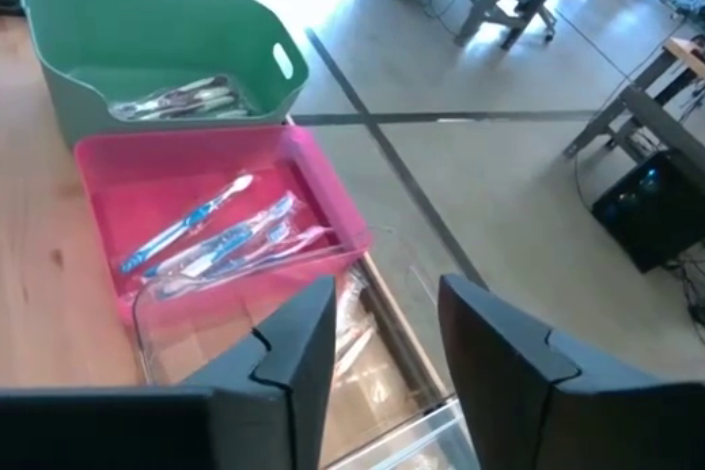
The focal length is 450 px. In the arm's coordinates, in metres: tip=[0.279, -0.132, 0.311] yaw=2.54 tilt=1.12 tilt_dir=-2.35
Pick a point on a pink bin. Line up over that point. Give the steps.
Pink bin: pixel (154, 173)
Going straight down, the gripper lands: below the image
Gap right in the image ≈ -0.137 m
Gap up in the image ≈ 0.302 m
Image right, in the arm's axes = (cos(yaw), sin(yaw)) = (cos(2.54), sin(2.54)) = (-0.824, 0.566)
Image up, in the arm's axes = (-sin(yaw), cos(yaw)) = (-0.566, -0.824)
Move = gap right × image right + gap up × image up = -0.137 × (-0.824, 0.566) + 0.302 × (-0.566, -0.824) = (-0.058, -0.326) m
Goal = tip + move = (0.279, -0.132) + (-0.058, -0.326) = (0.221, -0.458) m
Distance to move = √((-0.058)² + (-0.326)²) = 0.331 m
Lined up before moving (within 0.02 m)? 0.331 ≥ 0.02, so no
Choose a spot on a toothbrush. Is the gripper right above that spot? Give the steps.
Toothbrush: pixel (177, 230)
Going straight down, the gripper lands: below the image
Gap right in the image ≈ -0.095 m
Gap up in the image ≈ 0.236 m
Image right, in the arm's axes = (cos(yaw), sin(yaw)) = (cos(2.54), sin(2.54)) = (-0.824, 0.566)
Image up, in the arm's axes = (-sin(yaw), cos(yaw)) = (-0.566, -0.824)
Move = gap right × image right + gap up × image up = -0.095 × (-0.824, 0.566) + 0.236 × (-0.566, -0.824) = (-0.055, -0.248) m
Goal = tip + move = (0.279, -0.132) + (-0.055, -0.248) = (0.224, -0.380) m
Distance to move = √((-0.055)² + (-0.248)²) = 0.254 m
Lined up (within 0.02 m)? 0.254 ≥ 0.02, so no
